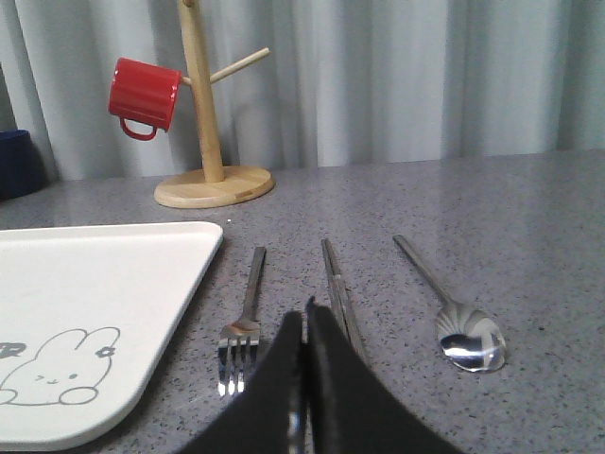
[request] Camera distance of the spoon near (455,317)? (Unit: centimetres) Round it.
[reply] 30 centimetres.
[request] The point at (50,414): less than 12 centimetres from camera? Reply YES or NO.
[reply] NO.
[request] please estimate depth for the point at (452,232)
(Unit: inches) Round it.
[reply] 17 inches.
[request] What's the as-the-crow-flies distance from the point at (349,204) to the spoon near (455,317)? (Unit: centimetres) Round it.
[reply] 23 centimetres.
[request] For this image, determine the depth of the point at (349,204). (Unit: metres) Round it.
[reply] 0.51 metres.
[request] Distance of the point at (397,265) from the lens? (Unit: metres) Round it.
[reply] 0.37 metres.
